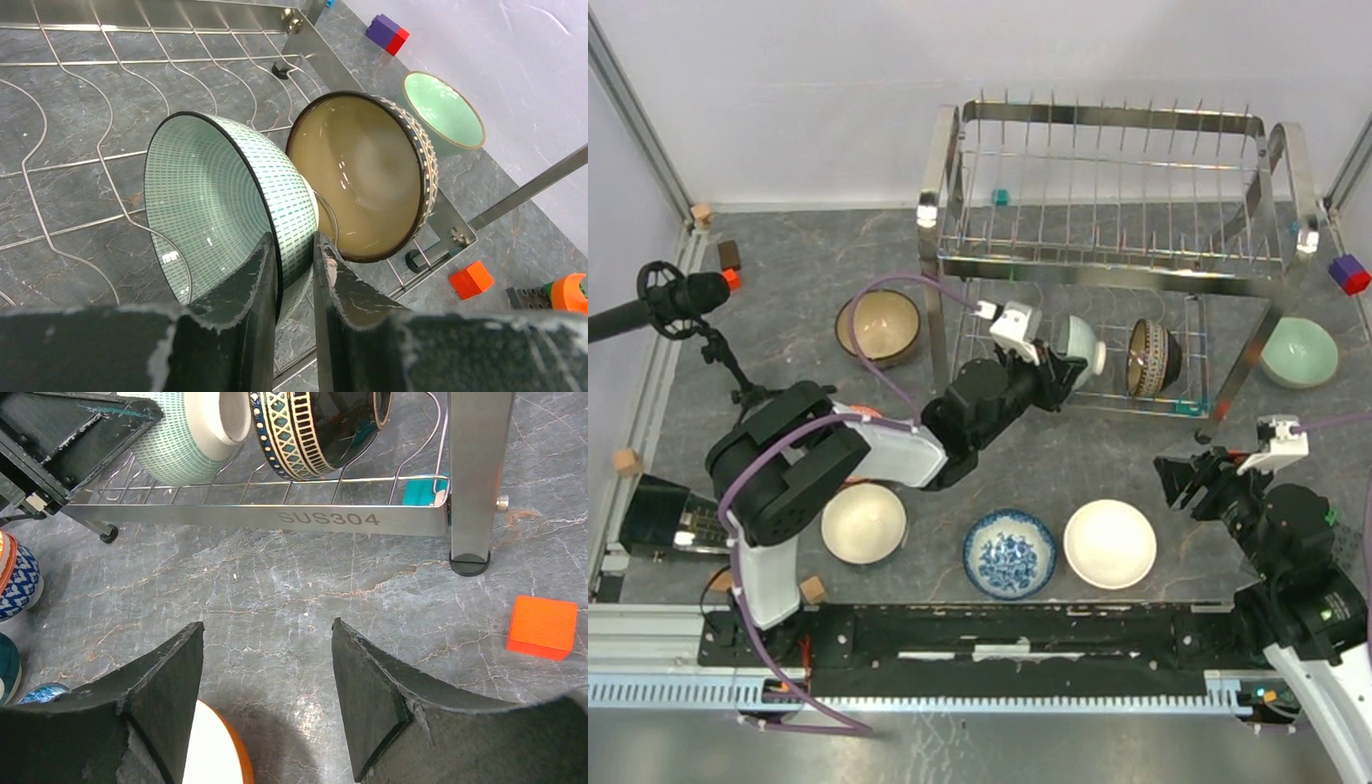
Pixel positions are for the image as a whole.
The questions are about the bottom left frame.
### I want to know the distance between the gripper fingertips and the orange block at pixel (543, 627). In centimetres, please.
About 14.1 cm.

